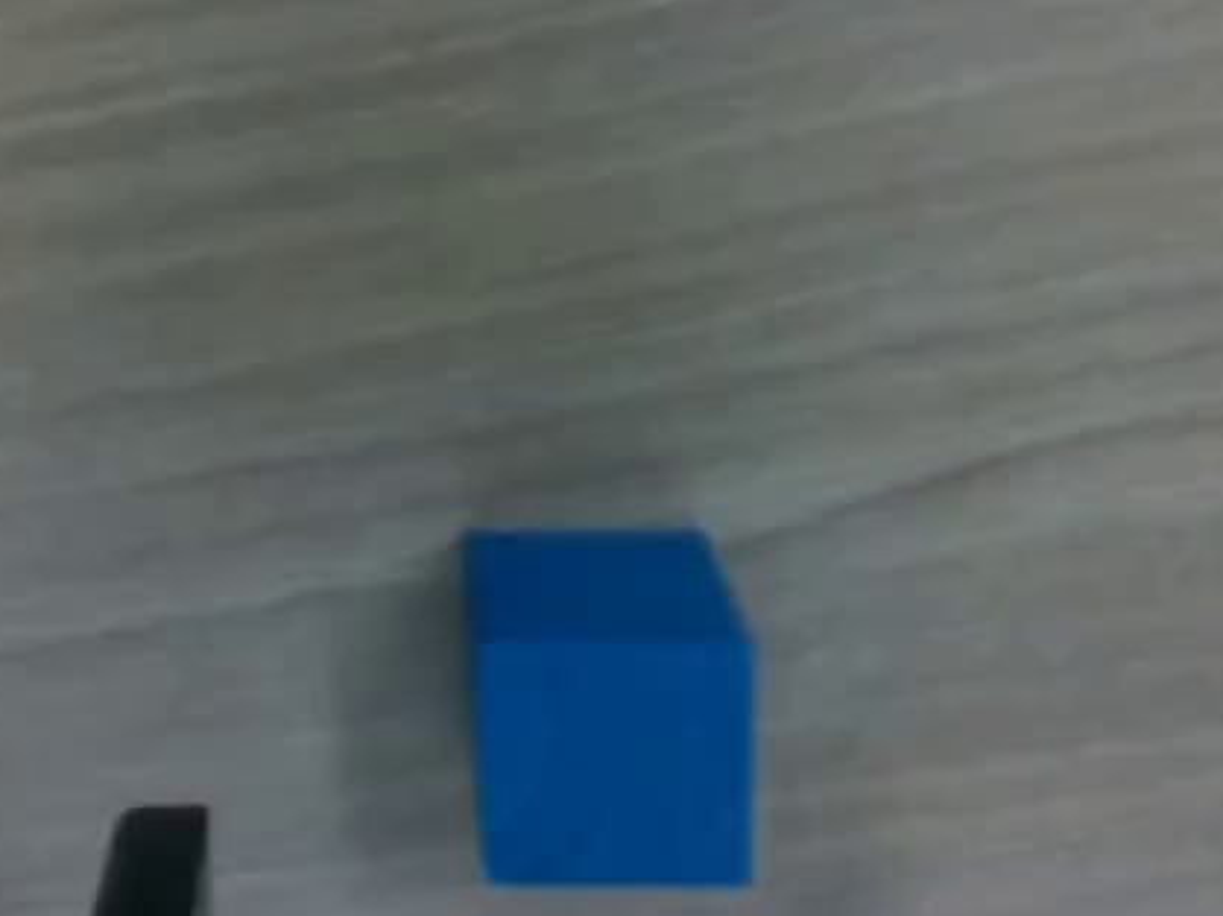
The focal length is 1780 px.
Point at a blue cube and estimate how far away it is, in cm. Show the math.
Location: (610, 639)
Edge pixels: (475, 708), (753, 708)
Apparent size = 753 - 475 = 278 px
True size ~ 2.5 cm
Distance from the camera = focal length * true size / apparent size = 1780 * 2.5 / 278 = 16.0 cm
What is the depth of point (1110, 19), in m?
0.17
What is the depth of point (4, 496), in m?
0.19
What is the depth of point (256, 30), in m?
0.18
